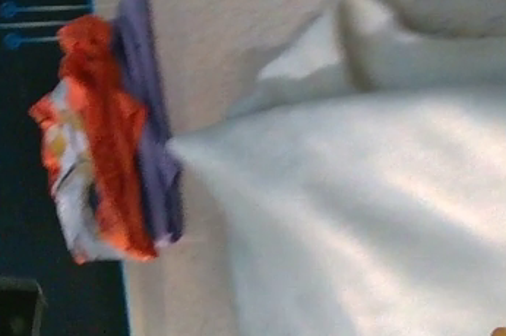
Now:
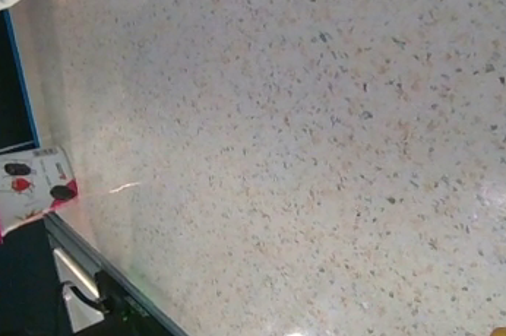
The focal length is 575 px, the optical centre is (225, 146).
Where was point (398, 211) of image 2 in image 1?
out of view
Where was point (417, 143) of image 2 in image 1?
out of view
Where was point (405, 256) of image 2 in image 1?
out of view
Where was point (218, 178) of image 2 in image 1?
out of view
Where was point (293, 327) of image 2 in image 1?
out of view
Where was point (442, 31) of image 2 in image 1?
out of view
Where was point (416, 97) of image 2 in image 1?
out of view
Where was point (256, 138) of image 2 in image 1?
out of view
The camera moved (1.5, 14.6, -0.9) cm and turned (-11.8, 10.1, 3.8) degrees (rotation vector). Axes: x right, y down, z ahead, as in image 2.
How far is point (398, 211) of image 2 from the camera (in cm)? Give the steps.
Same point in image 1: out of view, so can't triangulate
Depth ≈ 23.4 cm
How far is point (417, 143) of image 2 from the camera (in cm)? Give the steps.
Same point in image 1: out of view, so can't triangulate
Depth ≈ 21.6 cm
